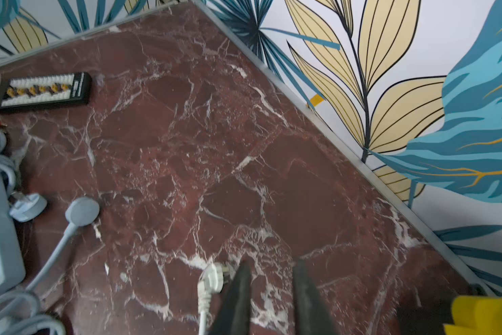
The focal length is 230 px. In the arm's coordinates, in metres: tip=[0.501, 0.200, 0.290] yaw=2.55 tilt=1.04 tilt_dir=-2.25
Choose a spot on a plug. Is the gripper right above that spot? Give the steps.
Plug: at (29, 205)
Where the gripper would land: (245, 290)
Error right in the image ≈ -0.317 m
Error up in the image ≈ 0.093 m
Image right, in the arm's axes = (cos(yaw), sin(yaw)) = (cos(2.55), sin(2.55)) = (-0.830, 0.558)
Image up, in the arm's axes = (-sin(yaw), cos(yaw)) = (-0.558, -0.830)
Move = error right × image right + error up × image up = -0.317 × (-0.830, 0.558) + 0.093 × (-0.558, -0.830) = (0.211, -0.254) m
Target = tip + move = (0.501, 0.200) + (0.211, -0.254) = (0.712, -0.054) m
Length of the move = √(0.211² + (-0.254)²) = 0.330 m
Lined up (within 0.02 m)? 0.330 ≥ 0.02, so no
